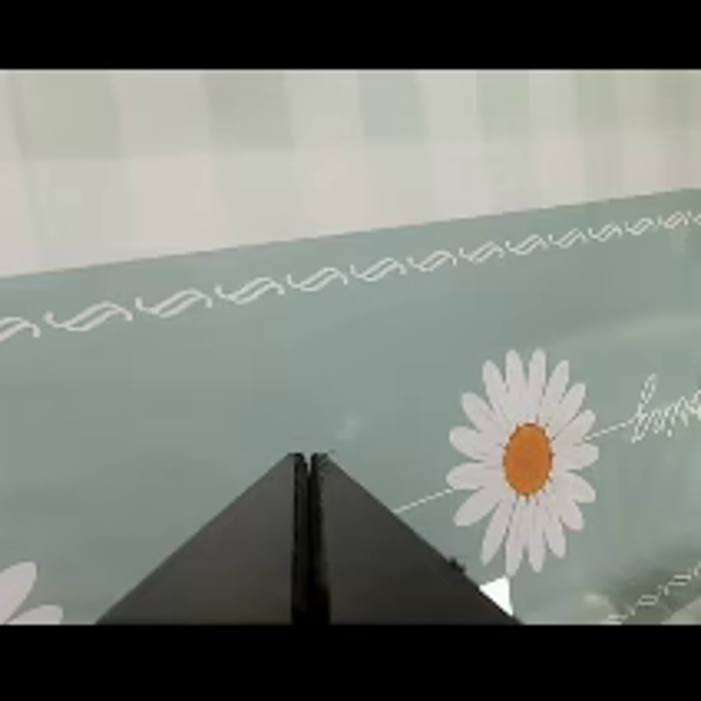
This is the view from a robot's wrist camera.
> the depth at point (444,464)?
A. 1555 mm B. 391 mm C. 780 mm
B
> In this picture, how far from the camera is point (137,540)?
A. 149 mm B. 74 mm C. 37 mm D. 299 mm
D
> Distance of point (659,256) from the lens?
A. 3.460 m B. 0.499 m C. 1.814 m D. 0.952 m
B
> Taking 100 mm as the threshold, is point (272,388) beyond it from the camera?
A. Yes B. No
A
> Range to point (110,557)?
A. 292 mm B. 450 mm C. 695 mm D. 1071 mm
A
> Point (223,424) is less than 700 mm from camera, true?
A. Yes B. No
A
